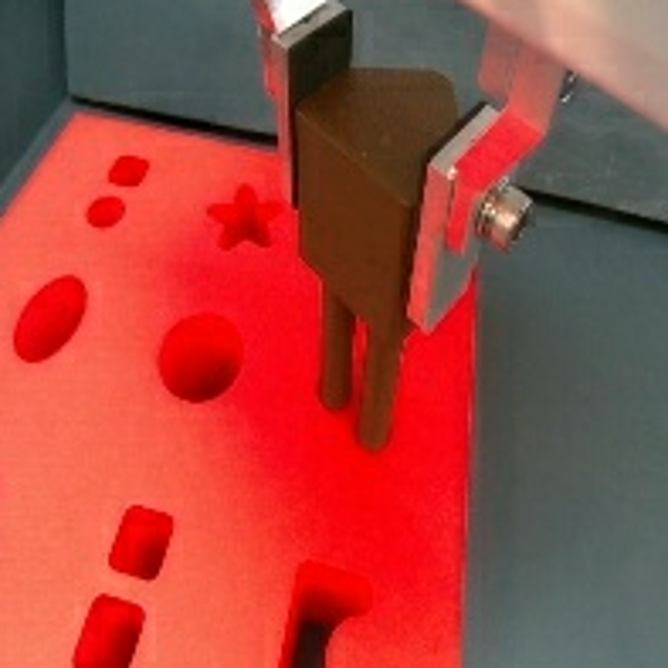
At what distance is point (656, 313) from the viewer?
1.028 ft

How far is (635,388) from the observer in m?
0.285

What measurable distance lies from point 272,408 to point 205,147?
0.134 meters

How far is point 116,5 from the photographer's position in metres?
0.371

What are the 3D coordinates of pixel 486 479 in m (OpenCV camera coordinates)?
(0.074, 0.053, 0.255)

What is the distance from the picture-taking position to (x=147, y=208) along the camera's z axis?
0.868 ft

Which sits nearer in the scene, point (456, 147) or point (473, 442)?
point (456, 147)

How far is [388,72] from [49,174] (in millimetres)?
211

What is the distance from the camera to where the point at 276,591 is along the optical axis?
6.98 inches

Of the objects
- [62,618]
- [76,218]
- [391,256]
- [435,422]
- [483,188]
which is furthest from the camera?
[76,218]

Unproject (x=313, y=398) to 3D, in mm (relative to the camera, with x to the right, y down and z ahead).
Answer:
(-8, 20, 215)

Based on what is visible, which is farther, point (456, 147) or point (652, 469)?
point (652, 469)

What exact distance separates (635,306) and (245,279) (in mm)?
232

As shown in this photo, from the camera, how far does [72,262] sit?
0.806 ft

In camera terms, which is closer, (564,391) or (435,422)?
(435,422)

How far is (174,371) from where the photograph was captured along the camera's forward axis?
23.8 cm

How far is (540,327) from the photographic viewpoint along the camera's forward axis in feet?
0.998

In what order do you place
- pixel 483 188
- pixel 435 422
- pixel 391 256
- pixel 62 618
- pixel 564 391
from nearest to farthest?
pixel 483 188 → pixel 391 256 → pixel 62 618 → pixel 435 422 → pixel 564 391

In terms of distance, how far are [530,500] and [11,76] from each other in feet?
1.219

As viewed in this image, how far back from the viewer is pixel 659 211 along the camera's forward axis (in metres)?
0.343

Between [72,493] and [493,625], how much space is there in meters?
0.172

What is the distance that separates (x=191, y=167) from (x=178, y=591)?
169 millimetres

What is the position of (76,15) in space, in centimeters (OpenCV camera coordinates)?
(-18.3, -17.0, 37.5)
